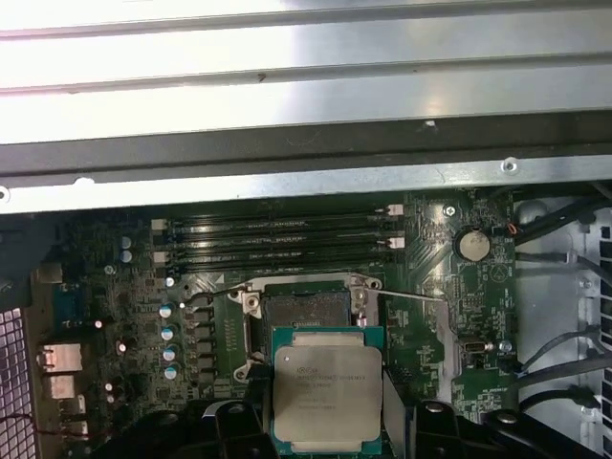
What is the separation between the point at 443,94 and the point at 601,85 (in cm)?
11.4

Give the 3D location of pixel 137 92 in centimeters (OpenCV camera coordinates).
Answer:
(-12.3, -10.3, 27.3)

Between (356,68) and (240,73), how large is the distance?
0.277 ft

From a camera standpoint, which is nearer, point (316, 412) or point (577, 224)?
point (316, 412)

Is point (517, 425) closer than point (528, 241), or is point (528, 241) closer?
point (517, 425)

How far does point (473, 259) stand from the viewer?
24.9cm

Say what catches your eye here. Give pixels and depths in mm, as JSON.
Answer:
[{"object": "cpu", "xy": [327, 393], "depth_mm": 145}]

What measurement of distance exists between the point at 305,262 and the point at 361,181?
15.4 cm

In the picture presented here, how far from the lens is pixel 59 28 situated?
261 millimetres

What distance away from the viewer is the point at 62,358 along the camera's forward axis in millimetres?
226

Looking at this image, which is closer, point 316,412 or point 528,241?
point 316,412

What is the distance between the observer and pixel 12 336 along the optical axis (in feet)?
0.688

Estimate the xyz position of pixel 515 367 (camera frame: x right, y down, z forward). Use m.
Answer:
(0.136, 0.087, 0.243)

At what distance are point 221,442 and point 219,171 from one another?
0.069 m

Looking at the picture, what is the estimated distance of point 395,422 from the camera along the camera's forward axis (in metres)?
0.124

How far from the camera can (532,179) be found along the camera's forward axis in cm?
10.3

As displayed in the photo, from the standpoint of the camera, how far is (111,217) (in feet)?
0.826

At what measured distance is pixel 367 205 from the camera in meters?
0.251
